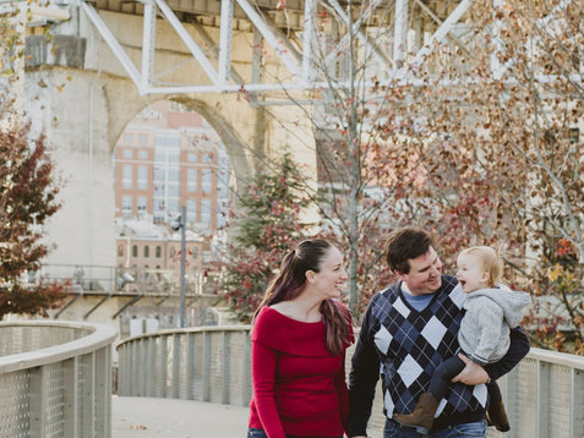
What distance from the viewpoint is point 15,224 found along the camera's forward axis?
116 feet

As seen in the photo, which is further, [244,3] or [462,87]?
[244,3]

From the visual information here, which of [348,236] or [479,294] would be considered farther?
[348,236]

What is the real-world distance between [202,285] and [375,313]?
58834 mm

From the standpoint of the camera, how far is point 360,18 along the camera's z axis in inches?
919

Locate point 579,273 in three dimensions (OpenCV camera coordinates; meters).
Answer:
(4.28, 0.81, 22.98)

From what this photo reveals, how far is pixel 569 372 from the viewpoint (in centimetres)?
1157

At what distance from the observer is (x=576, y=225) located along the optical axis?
15677 mm

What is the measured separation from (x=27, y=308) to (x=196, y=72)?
27838 mm

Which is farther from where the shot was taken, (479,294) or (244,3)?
(244,3)

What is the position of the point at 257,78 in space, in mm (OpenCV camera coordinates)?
(-1132, -4610, 49959)

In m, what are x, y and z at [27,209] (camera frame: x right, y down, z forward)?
(-6.55, -0.23, 37.32)

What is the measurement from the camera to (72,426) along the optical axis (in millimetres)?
10435

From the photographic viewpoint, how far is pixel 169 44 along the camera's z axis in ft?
194

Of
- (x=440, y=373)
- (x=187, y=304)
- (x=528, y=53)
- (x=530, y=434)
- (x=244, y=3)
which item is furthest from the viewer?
(x=187, y=304)

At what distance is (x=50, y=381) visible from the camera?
974 centimetres

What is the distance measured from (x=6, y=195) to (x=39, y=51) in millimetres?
22246

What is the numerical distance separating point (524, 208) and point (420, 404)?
1470 centimetres

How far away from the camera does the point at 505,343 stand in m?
6.60

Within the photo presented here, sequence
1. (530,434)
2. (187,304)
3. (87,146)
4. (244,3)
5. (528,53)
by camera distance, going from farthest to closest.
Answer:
(187,304) → (87,146) → (244,3) → (528,53) → (530,434)

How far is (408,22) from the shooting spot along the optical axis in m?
45.7

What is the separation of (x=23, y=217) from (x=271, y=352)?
31.5 m

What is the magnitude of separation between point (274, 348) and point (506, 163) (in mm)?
15412
